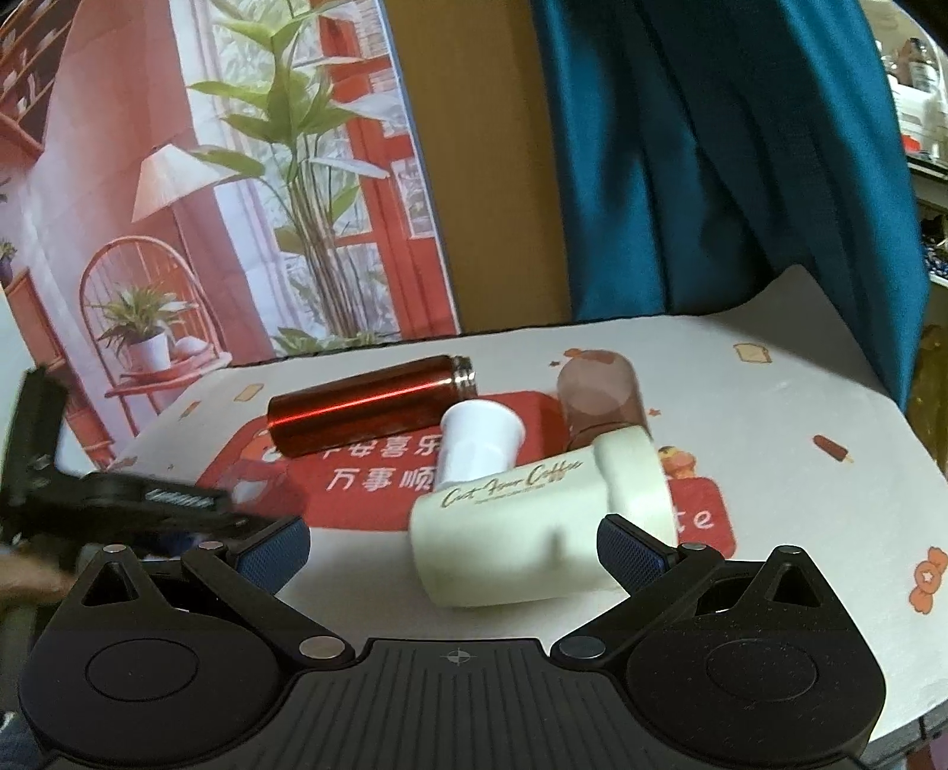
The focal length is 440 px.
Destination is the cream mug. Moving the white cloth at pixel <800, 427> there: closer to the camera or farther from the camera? closer
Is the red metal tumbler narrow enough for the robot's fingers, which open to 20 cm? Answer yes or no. yes
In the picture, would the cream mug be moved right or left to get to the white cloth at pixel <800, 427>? right
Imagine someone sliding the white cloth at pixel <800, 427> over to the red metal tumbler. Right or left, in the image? left
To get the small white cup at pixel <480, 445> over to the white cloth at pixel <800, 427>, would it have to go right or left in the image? right
